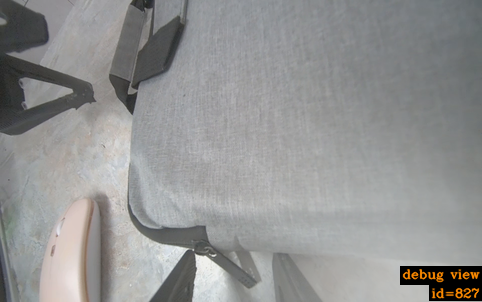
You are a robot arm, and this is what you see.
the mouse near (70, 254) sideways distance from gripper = 14 cm left
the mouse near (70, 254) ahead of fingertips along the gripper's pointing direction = 3 cm
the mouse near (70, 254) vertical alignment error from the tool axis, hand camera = 4 cm down
